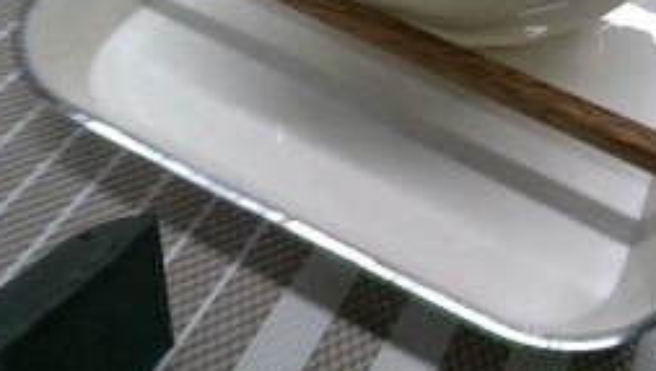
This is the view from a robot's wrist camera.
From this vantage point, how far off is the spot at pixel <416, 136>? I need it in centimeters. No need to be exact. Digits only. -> 13
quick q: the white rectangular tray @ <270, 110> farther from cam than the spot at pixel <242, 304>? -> yes
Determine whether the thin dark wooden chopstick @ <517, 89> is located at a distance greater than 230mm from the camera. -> no
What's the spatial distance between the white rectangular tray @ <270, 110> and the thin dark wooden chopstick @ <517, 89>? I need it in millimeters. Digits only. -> 58
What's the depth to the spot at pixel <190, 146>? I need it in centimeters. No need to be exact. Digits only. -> 13
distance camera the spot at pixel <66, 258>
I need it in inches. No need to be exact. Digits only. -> 3
